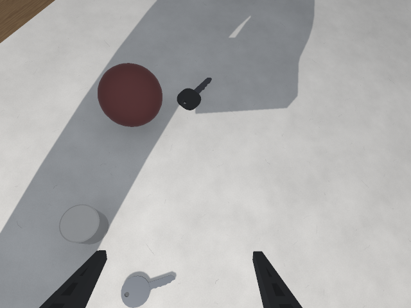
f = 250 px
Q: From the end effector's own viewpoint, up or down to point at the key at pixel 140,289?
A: down
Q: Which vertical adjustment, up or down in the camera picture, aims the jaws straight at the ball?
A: up
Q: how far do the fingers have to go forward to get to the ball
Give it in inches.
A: 5.5 inches
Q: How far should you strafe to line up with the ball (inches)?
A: left by 2.2 inches
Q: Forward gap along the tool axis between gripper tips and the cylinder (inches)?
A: 3.0 inches
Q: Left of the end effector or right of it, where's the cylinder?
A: left
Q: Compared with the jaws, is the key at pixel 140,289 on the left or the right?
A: left
